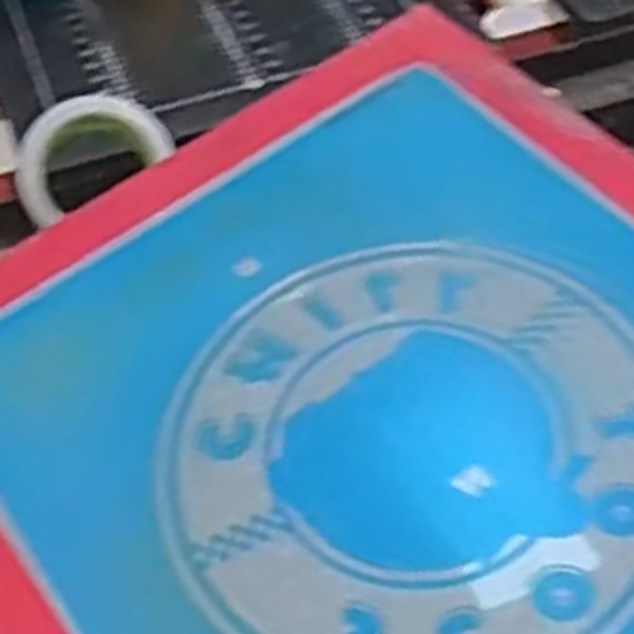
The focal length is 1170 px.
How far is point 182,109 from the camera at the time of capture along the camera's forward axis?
96.6 centimetres

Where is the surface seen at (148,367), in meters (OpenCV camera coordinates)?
(-0.097, 0.029, 0.673)

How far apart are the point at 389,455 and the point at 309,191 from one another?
0.194 meters

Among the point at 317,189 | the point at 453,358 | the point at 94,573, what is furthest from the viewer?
the point at 317,189

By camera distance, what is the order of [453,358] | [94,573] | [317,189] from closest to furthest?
[94,573], [453,358], [317,189]

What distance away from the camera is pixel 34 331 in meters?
0.704

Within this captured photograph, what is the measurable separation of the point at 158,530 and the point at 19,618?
0.265 ft

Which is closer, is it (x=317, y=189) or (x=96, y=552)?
(x=96, y=552)

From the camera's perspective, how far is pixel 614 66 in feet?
3.067

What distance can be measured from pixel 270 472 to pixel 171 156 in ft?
0.848

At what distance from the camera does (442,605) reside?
0.571 m

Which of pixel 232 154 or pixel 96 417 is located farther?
pixel 232 154

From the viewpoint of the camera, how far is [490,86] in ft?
2.622

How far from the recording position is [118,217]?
74.8 cm

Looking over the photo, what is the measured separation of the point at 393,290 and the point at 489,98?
179 mm

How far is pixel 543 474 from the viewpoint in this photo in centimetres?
61.1

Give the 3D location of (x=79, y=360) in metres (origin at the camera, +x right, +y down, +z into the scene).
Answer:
(-0.139, 0.025, 0.685)

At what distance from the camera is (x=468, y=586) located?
573 millimetres

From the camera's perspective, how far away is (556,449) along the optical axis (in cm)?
61.8

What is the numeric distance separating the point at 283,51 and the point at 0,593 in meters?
0.559

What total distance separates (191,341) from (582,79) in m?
0.435

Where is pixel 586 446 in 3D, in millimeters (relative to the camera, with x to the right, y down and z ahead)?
(141, 68, 617)

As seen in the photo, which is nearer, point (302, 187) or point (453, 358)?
point (453, 358)
